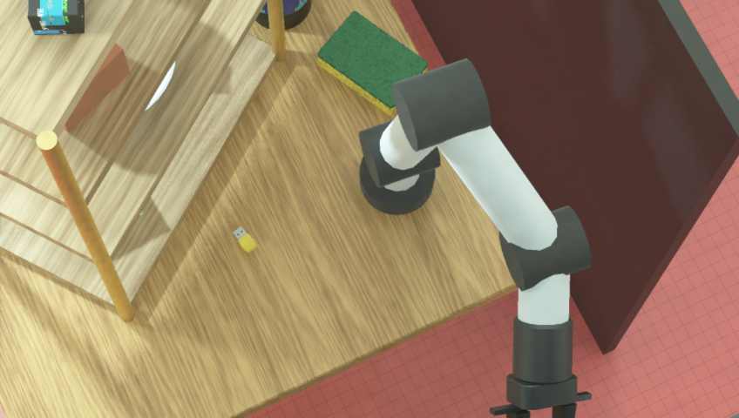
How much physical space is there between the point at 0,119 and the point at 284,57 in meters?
0.637

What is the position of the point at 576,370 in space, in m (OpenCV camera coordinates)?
(0.313, 0.244, 2.572)

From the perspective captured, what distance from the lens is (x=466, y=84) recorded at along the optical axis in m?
1.494

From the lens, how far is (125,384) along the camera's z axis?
72.89 inches

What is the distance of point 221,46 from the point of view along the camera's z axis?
69.70 inches

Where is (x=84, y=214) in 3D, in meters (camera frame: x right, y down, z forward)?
(-0.255, 0.005, 1.521)

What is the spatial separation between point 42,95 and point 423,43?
1422 mm

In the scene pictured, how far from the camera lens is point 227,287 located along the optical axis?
6.194ft

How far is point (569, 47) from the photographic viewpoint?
2089mm

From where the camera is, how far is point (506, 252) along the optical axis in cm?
165.6

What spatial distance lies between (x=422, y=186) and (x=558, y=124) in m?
0.440

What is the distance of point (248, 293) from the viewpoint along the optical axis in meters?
1.886

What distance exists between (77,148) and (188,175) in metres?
0.371

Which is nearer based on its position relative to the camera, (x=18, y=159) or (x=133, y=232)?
(x=18, y=159)

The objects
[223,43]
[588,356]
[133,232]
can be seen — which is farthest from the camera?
[588,356]

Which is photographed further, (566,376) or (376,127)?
(376,127)

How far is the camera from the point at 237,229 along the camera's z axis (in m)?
1.902

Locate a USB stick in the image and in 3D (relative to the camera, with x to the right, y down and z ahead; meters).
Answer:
[245, 239], at (-0.138, 0.034, 1.896)
